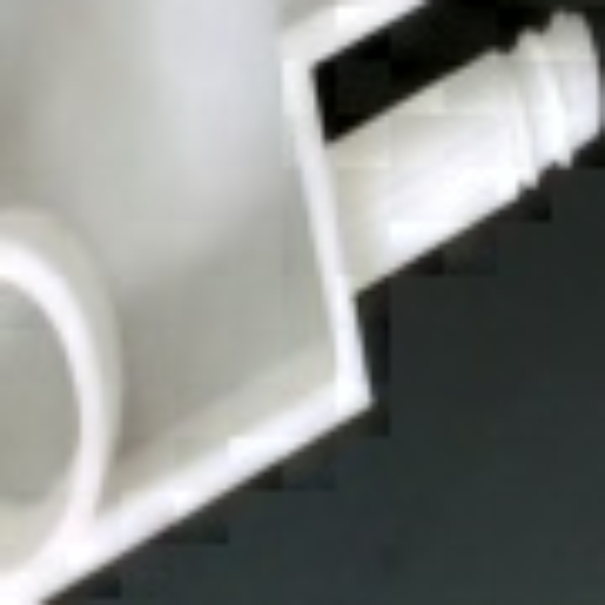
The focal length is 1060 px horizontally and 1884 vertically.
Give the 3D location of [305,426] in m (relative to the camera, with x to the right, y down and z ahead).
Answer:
(0.001, 0.011, 0.166)

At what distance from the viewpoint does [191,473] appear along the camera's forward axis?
16.6 cm

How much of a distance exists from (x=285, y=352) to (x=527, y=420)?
0.046 meters

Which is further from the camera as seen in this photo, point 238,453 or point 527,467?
point 527,467

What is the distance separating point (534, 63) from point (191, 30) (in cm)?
5.9

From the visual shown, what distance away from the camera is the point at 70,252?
0.585 ft

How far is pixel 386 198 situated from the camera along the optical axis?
175 mm

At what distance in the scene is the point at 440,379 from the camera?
19.6 centimetres

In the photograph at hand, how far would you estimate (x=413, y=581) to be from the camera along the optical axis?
199mm

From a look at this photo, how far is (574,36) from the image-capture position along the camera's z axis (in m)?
0.175

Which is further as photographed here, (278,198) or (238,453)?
(278,198)

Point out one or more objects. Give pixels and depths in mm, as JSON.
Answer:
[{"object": "slim peg", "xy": [480, 117], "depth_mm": 175}]

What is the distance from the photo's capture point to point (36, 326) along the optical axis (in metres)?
0.189

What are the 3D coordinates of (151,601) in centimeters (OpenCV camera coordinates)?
(-2.7, 3.1, 19.6)

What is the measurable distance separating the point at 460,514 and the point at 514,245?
30 millimetres

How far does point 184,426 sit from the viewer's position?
0.615 ft

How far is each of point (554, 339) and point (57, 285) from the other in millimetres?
90
